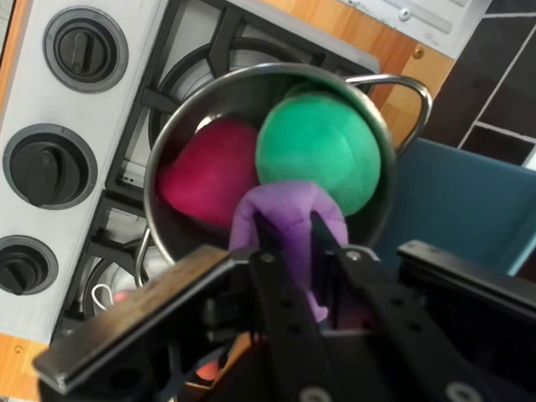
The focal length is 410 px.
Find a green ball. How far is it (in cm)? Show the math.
Position in the image: (318, 147)
Endpoints: (262, 126), (379, 171)
Size in the image = sqrt((379 - 262)^2 + (171 - 126)^2) = 125 px
Real size ≈ 5.5 cm
Depth = focal length * real size / size in the image = 410 * 5.5 / 125 = 18.0 cm
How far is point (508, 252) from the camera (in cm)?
15.0
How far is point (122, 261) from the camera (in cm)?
27.0
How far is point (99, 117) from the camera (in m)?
0.251
